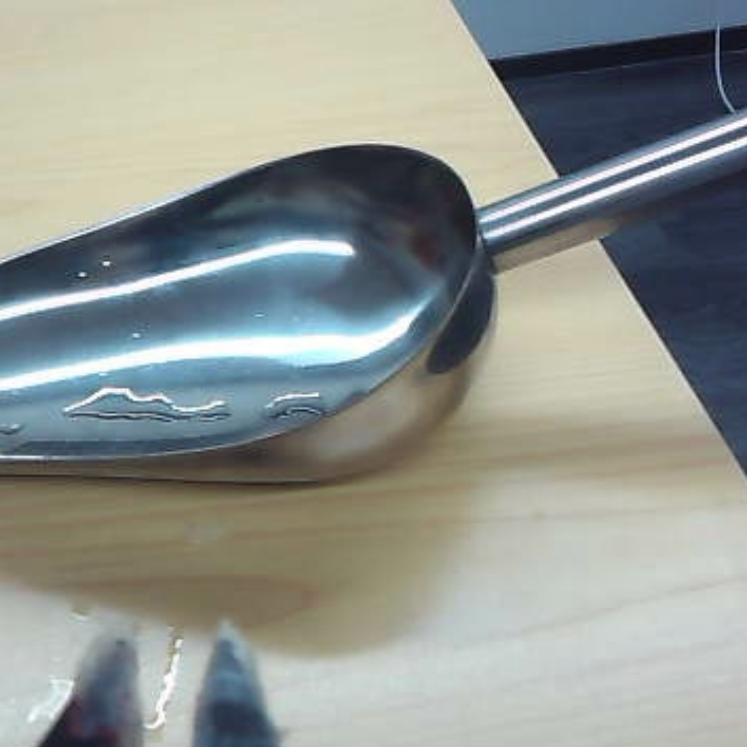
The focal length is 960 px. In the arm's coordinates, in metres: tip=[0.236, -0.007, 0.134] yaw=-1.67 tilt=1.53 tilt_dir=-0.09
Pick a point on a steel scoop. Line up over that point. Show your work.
Steel scoop: pixel (252, 309)
Spot straight below the gripper: below the picture
Error right in the picture ≈ -0.010 m
Error up in the picture ≈ 0.179 m
Picture right, in the arm's axes = (cos(yaw), sin(yaw)) = (cos(-1.67), sin(-1.67)) = (-0.099, -0.995)
Picture up, in the arm's axes = (-sin(yaw), cos(yaw)) = (0.995, -0.099)
Move = error right * picture right + error up * picture up = -0.010 * (-0.099, -0.995) + 0.179 * (0.995, -0.099) = (0.179, -0.008) m
Goal = tip + move = (0.236, -0.007) + (0.179, -0.008) = (0.415, -0.015) m
Distance to move = sqrt(0.179^2 + (-0.008)^2) = 0.179 m
Lined up already (within 0.02 m)? 0.179 >= 0.02, so no
